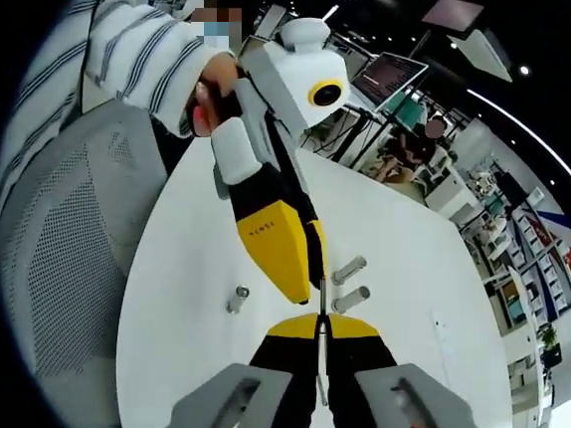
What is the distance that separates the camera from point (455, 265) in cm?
56.0

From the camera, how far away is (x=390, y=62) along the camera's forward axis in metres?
0.556

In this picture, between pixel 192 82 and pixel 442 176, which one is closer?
pixel 192 82

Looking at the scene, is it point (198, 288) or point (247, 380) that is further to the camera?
point (198, 288)

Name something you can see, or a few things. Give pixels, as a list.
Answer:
- grey mesh chair [71, 228]
- cotter pin [320, 301]

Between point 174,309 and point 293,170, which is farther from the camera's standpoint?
point 174,309

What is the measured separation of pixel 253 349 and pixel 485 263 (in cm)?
459.4

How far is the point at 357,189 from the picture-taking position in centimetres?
55.5

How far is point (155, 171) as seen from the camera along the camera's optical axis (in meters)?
0.293

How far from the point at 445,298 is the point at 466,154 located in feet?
17.980

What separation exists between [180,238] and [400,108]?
1.841m

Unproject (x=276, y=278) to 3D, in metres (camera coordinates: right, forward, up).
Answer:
(-0.005, 0.104, -0.032)

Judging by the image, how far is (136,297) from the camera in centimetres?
18.9

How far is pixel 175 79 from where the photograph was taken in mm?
121

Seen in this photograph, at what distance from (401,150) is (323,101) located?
2259mm

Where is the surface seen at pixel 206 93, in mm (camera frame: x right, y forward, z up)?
(-63, 135, 92)

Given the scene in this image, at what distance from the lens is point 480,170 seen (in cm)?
337.4

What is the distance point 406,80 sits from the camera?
0.454m
